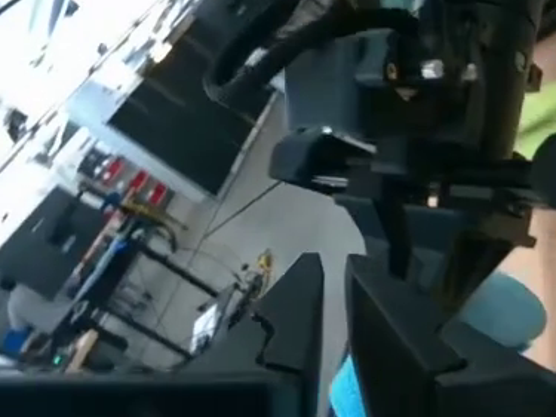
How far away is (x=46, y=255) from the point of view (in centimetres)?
292.4

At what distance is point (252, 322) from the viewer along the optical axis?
74mm

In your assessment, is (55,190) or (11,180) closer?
(55,190)

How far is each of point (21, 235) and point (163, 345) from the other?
113.3 centimetres

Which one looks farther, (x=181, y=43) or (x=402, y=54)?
(x=181, y=43)

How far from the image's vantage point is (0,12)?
3019mm

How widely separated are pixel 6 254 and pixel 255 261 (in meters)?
1.697

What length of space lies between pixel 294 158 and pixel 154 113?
5148 millimetres

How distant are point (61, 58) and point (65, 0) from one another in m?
0.575

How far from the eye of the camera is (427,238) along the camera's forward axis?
0.198m

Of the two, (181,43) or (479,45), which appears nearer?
(479,45)

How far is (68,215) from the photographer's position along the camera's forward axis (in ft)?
10.092

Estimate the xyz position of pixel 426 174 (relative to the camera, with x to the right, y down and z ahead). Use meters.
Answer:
(0.061, -0.014, 0.197)

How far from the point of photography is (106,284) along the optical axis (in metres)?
3.083

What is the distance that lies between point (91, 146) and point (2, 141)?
816 mm

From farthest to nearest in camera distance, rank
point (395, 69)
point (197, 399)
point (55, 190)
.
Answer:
point (55, 190)
point (395, 69)
point (197, 399)

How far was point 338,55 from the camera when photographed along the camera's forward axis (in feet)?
0.540

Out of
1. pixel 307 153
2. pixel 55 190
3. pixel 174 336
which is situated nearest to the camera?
pixel 307 153

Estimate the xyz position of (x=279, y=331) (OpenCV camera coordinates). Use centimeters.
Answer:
(0.0, 1.7, 6.9)

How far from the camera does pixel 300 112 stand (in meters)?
0.186

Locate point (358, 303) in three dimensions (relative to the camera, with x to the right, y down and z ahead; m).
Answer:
(0.015, 0.017, 0.087)

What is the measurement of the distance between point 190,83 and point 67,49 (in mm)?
1237

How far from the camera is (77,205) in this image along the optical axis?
3.133 m
